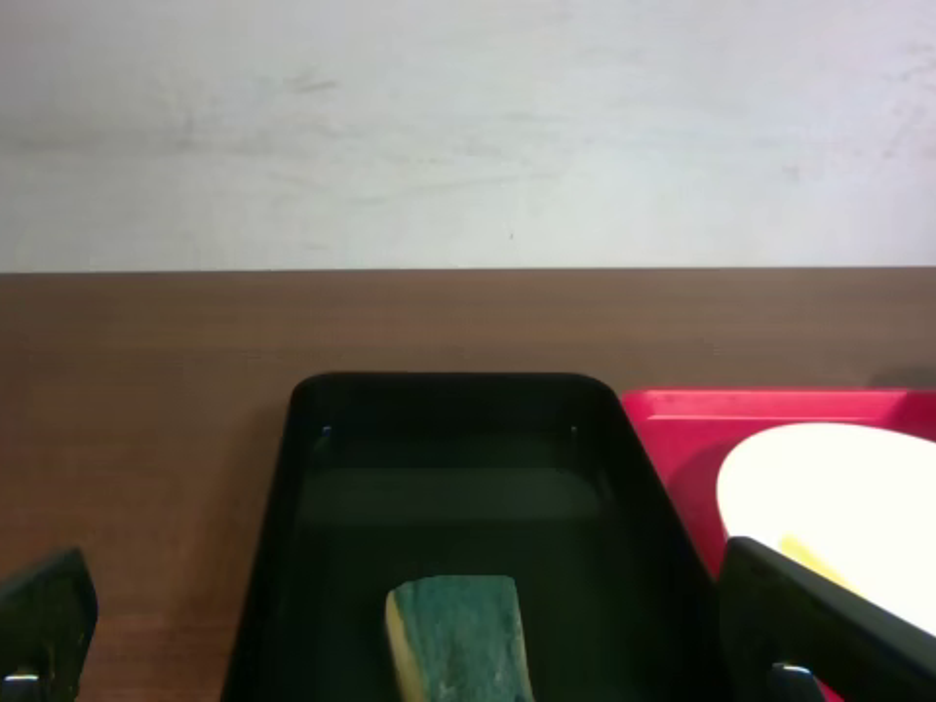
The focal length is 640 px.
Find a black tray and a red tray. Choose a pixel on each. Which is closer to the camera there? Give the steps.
Black tray: at (457, 474), depth ≈ 36.4 cm
Red tray: at (691, 422), depth ≈ 41.1 cm
Compare the depths: 36.4 < 41.1
Answer: black tray
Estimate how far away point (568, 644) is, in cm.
27.2
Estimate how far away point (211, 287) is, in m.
0.590
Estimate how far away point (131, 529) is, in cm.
32.9
